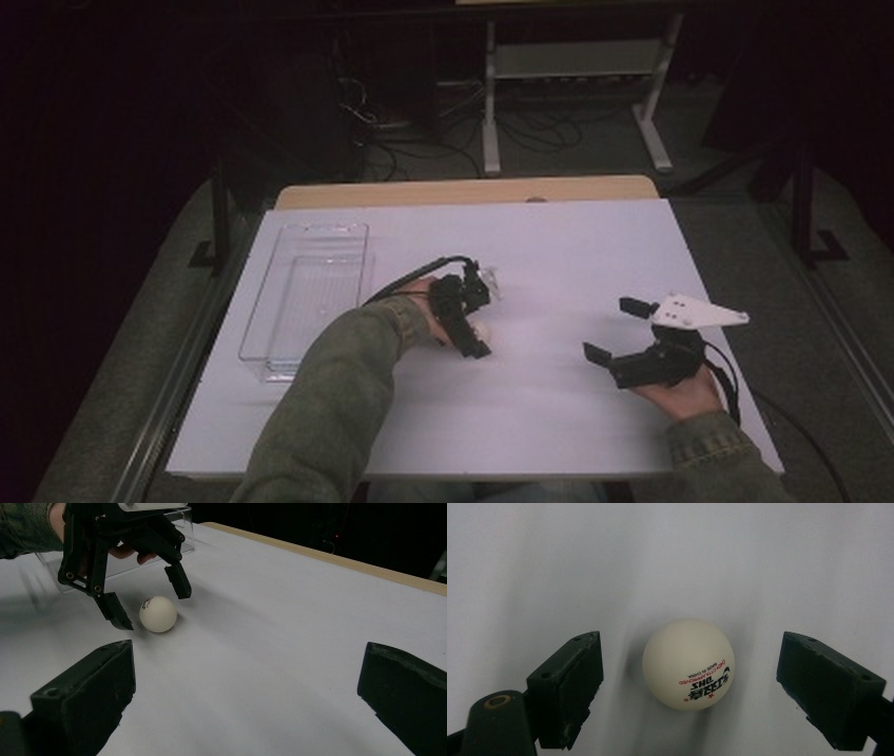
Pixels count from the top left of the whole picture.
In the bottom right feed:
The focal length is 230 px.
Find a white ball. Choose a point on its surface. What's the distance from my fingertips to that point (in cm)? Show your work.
Where the fingertips would meet: at (689, 644), depth ≈ 11.4 cm
White ball: at (688, 663), depth ≈ 8.6 cm
Forward = object depth − fingertip depth = 8.6 − 11.4 = -2.8 cm
Right of the fingertips ≈ -0.3 cm
Down from the fingertips ≈ 0.5 cm
Straight-line distance = √(forward² + right² + down²) = √((-2.8)² + (-0.3)² + 0.5²) = 2.9 cm
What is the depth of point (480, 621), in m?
0.13
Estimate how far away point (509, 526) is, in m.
0.13
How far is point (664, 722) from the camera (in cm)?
12.5
